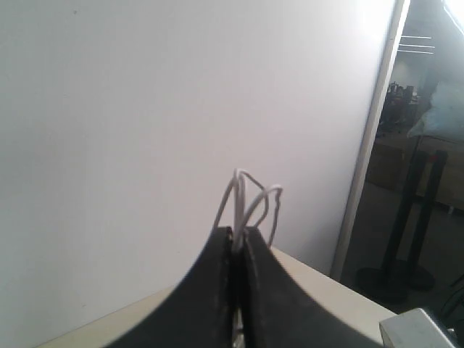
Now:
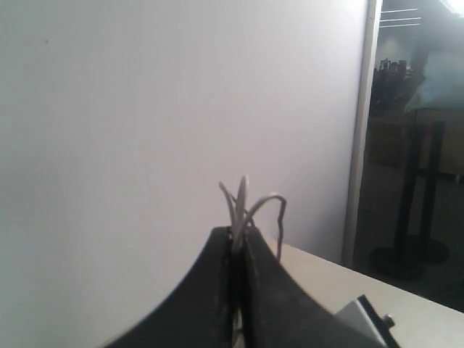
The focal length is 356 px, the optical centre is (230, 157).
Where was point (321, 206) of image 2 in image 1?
[318, 218]
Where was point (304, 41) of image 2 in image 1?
[324, 52]
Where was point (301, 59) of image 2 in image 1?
[319, 69]
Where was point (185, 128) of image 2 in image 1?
[198, 121]
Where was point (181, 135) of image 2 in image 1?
[194, 127]
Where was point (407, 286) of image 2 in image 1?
[390, 309]
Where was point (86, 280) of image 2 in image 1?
[82, 259]
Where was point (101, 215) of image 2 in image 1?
[106, 196]
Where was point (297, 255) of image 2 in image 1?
[290, 263]
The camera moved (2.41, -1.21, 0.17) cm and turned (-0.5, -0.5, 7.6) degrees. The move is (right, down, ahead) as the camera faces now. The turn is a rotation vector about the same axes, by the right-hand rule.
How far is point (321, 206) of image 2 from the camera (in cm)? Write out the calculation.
Match in image 1: (318, 218)
Lens distortion: small
Without the rotation = (318, 218) rotated by (0.5, 0.5, -7.6) degrees = (328, 203)
Disparity in x = 328 - 321 = 7 px, too small to triangulate
Estimated depth: about 129.9 cm
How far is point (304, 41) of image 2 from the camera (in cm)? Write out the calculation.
Match in image 1: (324, 52)
Lens distortion: small
Without the rotation = (324, 52) rotated by (0.5, 0.5, -7.6) degrees = (313, 37)
Disparity in x = 313 - 304 = 9 px, too small to triangulate
Estimated depth: about 101.0 cm
